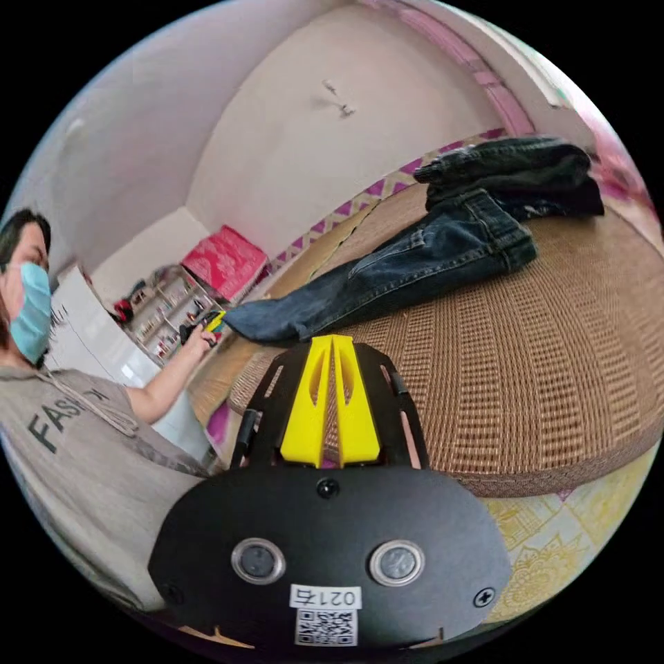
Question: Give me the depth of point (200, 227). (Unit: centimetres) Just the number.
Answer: 264.0

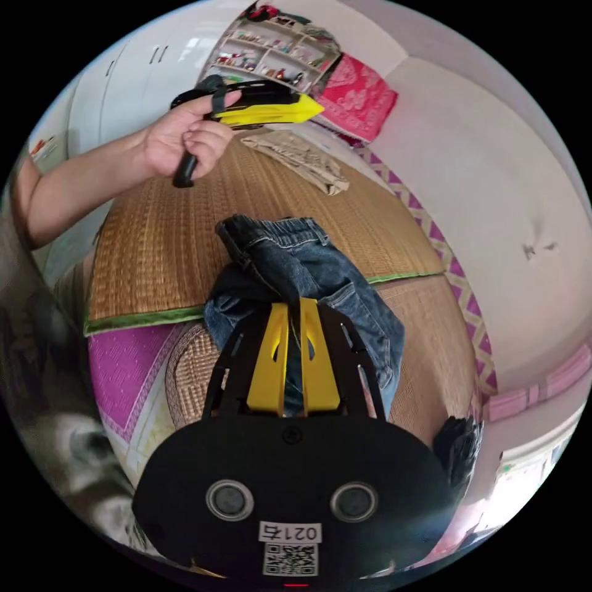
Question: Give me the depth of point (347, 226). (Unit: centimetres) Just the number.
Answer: 60.0

